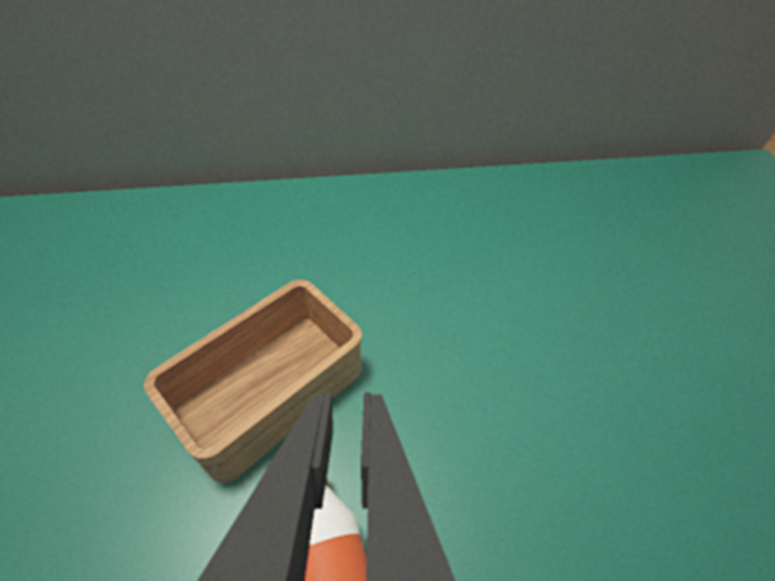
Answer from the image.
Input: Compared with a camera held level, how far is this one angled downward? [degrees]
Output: 51
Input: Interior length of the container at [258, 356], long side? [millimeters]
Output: 141
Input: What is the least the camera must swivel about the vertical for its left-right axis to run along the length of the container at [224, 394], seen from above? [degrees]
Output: 45
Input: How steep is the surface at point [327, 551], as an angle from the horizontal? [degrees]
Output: 9
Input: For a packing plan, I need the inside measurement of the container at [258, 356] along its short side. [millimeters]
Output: 75
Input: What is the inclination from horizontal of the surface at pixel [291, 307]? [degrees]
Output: 90
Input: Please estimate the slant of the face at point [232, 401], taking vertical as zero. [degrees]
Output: 90
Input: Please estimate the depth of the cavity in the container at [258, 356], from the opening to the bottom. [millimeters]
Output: 51
